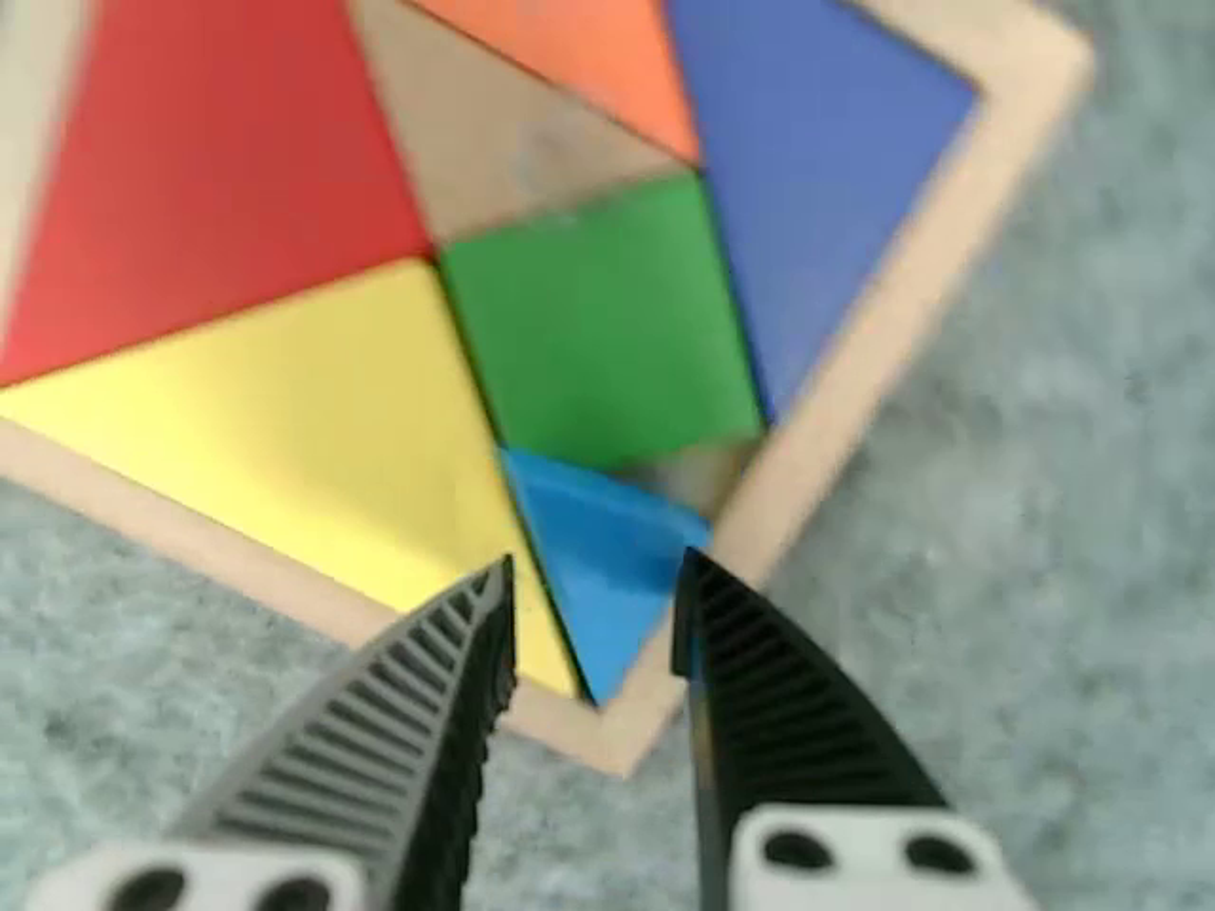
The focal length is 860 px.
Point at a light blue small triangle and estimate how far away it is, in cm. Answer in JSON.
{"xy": [604, 553], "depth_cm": 13.3}
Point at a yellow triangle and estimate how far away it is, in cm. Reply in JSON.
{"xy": [306, 427], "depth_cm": 13.0}
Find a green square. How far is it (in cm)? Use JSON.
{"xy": [600, 323], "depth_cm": 12.4}
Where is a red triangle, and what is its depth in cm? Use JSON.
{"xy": [209, 171], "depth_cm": 11.9}
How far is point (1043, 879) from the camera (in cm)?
15.5
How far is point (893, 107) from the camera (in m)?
0.11
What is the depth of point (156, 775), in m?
0.15
